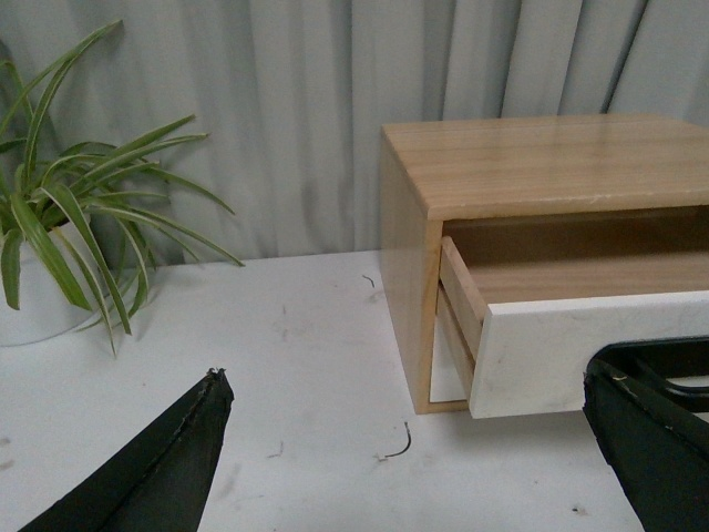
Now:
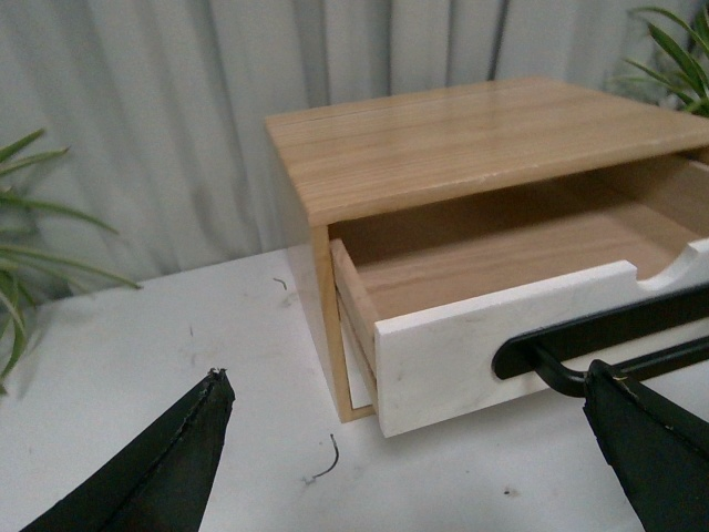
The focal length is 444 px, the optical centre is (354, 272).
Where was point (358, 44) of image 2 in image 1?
[478, 67]
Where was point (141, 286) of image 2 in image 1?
[243, 264]
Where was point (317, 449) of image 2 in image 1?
[391, 432]
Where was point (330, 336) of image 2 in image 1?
[424, 326]
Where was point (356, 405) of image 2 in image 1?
[433, 399]
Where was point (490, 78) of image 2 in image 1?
[603, 111]
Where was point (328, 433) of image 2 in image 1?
[402, 421]
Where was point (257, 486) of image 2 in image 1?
[333, 453]
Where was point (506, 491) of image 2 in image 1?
[574, 508]
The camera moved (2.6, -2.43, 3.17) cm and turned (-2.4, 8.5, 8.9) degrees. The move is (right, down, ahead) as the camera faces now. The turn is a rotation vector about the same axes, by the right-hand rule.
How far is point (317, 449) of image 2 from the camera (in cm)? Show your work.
Same point in image 1: (391, 432)
Lens distortion: small
Without the rotation = (391, 432) rotated by (2.4, -8.5, -8.9) degrees = (348, 408)
Shift in y = 408 - 449 = -41 px
Pixels from centre = 408 - 272 = 136 px
Depth = (focal length * move down - pixels from centre * move ahead) / shift = (444 * (-2.43) - 136 * 3.17) / (-41) = (-1078.92 - 431.12) / (-41) = -1510.04 / (-41) = 36.8 cm
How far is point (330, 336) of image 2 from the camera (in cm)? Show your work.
Same point in image 1: (424, 326)
Lens distortion: small
Without the rotation = (424, 326) rotated by (2.4, -8.5, -8.9) degrees = (364, 300)
Shift in y = 300 - 336 = -36 px
Pixels from centre = 300 - 272 = 28 px
Depth = (focal length * move down - pixels from centre * move ahead) / shift = (444 * (-2.43) - 28 * 3.17) / (-36) = (-1078.92 - 88.76) / (-36) = -1167.68 / (-36) = 32.4 cm
